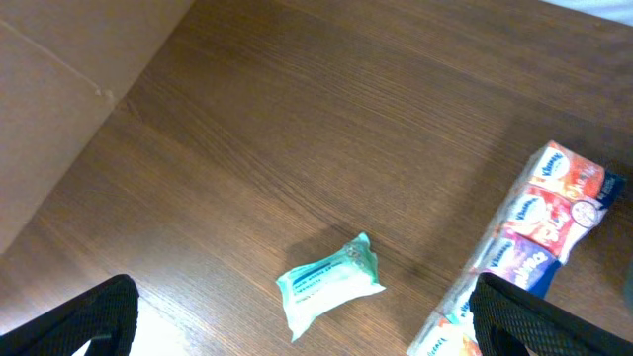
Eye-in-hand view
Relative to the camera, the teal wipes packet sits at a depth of 34 centimeters.
